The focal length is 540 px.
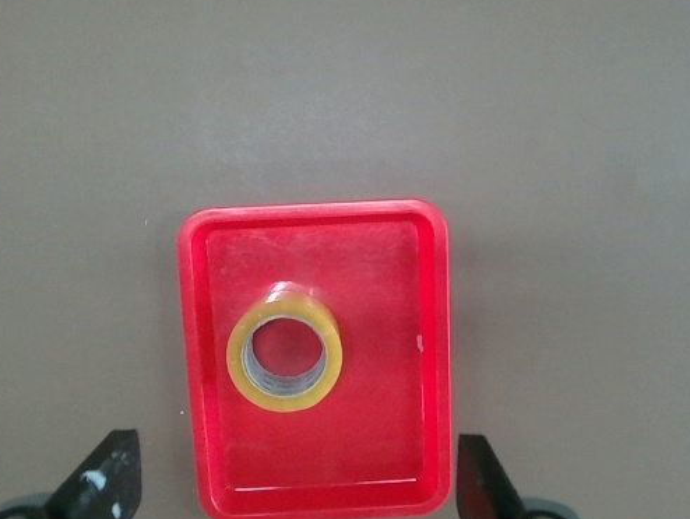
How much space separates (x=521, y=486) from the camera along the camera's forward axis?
0.605 metres

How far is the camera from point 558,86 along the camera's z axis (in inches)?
21.45

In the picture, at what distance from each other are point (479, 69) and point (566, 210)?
0.171 meters

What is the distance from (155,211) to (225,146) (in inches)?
3.86

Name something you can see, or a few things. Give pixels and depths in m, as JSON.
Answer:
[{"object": "tray", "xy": [379, 332], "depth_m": 0.575}, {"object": "tape", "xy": [239, 363], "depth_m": 0.517}]

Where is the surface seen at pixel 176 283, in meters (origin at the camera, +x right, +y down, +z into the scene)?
(-0.175, 0.024, 0.559)

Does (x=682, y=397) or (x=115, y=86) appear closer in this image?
(x=115, y=86)

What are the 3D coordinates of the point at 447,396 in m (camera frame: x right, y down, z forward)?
(0.107, 0.143, 0.567)

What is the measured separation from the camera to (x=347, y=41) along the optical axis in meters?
0.531

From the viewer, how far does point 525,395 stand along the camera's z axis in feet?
1.935

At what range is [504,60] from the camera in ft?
1.770

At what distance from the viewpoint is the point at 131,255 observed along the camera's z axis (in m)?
0.553

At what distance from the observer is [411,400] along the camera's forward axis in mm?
587

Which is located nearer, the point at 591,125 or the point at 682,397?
the point at 591,125

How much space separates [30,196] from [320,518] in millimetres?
450

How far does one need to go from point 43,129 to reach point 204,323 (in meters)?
0.252

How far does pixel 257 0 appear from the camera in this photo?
1.714 ft

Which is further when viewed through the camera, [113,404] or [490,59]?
[113,404]
